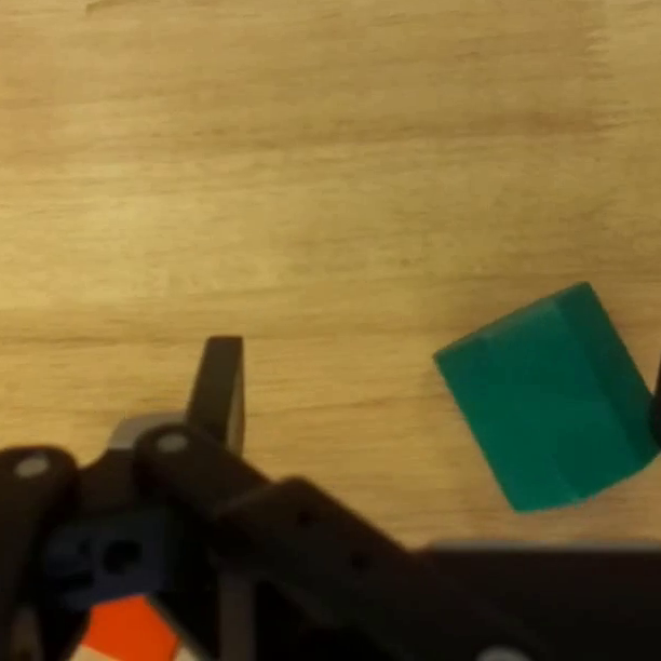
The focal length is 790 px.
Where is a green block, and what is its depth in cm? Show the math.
Location: (540, 373)
Edges: (509, 314), (601, 489)
Apparent size = √((601 − 509)² + (489 − 314)²) = 198 px
Physical size ≈ 4.0 cm
Depth = focal length × physical size ÷ apparent size = 790 × 4.0 ÷ 198 = 16.0 cm
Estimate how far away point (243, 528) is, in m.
0.090
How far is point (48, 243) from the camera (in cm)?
21.0
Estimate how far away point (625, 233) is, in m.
0.197
